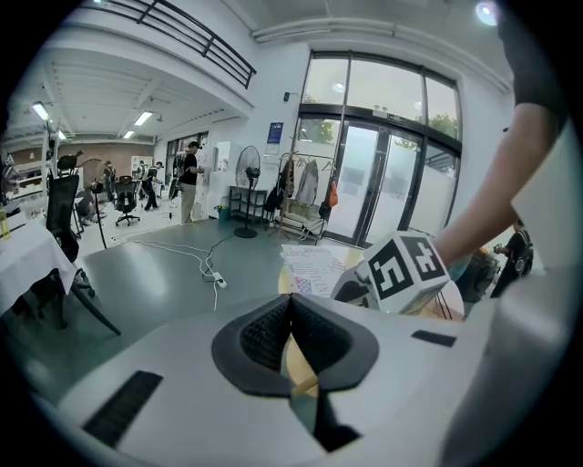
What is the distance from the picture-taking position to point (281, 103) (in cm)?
219.6

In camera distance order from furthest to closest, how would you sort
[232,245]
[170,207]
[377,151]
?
1. [170,207]
2. [377,151]
3. [232,245]

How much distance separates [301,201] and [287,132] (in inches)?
54.87

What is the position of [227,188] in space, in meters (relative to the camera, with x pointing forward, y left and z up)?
(2.645, 1.294, 0.843)

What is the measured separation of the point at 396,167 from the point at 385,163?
0.23m

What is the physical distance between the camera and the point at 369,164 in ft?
7.28

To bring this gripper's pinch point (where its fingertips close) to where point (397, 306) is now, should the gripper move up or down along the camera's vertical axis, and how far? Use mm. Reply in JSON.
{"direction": "down", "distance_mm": 26}

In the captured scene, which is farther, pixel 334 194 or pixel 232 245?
pixel 334 194

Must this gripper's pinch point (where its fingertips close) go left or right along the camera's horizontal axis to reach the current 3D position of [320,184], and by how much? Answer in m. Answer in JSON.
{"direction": "right", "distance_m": 0.577}

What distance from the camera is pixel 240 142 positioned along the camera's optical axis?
2.70 meters

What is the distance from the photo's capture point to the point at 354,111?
1986 mm

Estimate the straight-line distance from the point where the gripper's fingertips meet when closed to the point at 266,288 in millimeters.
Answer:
1253

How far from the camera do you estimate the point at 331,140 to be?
7.735 ft

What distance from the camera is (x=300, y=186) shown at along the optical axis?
87.86 inches

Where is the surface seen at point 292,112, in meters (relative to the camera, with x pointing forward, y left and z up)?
(2.221, -0.064, 2.291)

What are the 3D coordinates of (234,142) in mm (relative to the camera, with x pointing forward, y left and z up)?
(2482, 1151, 1805)

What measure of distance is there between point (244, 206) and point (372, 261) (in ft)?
9.92

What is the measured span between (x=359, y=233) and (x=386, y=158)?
1560 mm

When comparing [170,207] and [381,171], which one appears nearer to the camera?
[381,171]

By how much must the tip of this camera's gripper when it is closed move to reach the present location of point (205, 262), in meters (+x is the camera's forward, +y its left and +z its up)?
(1.260, 0.949, -0.320)

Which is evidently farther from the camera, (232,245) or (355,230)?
(355,230)

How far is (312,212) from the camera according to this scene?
2.90 meters

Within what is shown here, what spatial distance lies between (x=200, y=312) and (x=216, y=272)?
0.47 m

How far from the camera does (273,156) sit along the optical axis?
2.52m

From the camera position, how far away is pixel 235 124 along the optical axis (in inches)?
103.59

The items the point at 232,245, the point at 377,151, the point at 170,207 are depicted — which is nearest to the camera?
the point at 232,245

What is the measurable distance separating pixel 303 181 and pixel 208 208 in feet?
7.24
